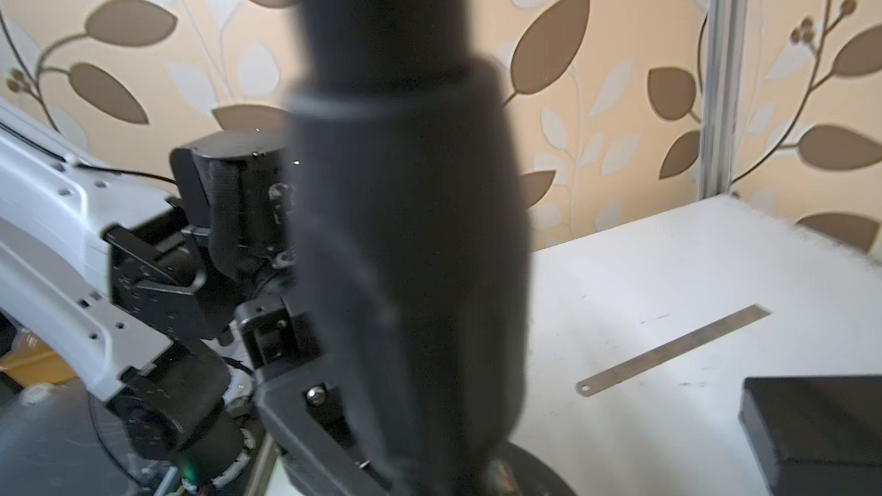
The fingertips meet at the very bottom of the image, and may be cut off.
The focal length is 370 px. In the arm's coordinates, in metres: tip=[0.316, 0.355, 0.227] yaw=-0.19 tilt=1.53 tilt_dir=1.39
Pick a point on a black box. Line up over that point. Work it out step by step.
Black box: at (858, 438)
Where the gripper would land: below the picture
Error right in the picture ≈ 0.223 m
Error up in the picture ≈ 0.104 m
Picture right, in the arm's axes = (cos(yaw), sin(yaw)) = (cos(-0.19), sin(-0.19)) = (0.982, -0.189)
Picture up, in the arm's axes = (-sin(yaw), cos(yaw)) = (0.189, 0.982)
Move = error right * picture right + error up * picture up = 0.223 * (0.982, -0.189) + 0.104 * (0.189, 0.982) = (0.239, 0.060) m
New position = tip + move = (0.316, 0.355) + (0.239, 0.060) = (0.555, 0.415) m
Distance to move = sqrt(0.239^2 + 0.060^2) = 0.246 m
Lined up before the move (within 0.02 m)? 0.246 >= 0.02, so no
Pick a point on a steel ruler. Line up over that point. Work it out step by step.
Steel ruler: at (673, 346)
Where the gripper would land: below the picture
Error right in the picture ≈ 0.187 m
Error up in the picture ≈ 0.253 m
Picture right, in the arm's axes = (cos(yaw), sin(yaw)) = (cos(-0.19), sin(-0.19)) = (0.982, -0.189)
Picture up, in the arm's axes = (-sin(yaw), cos(yaw)) = (0.189, 0.982)
Move = error right * picture right + error up * picture up = 0.187 * (0.982, -0.189) + 0.253 * (0.189, 0.982) = (0.231, 0.213) m
New position = tip + move = (0.316, 0.355) + (0.231, 0.213) = (0.547, 0.568) m
Distance to move = sqrt(0.231^2 + 0.213^2) = 0.314 m
Lined up before the move (within 0.02 m)? 0.314 >= 0.02, so no
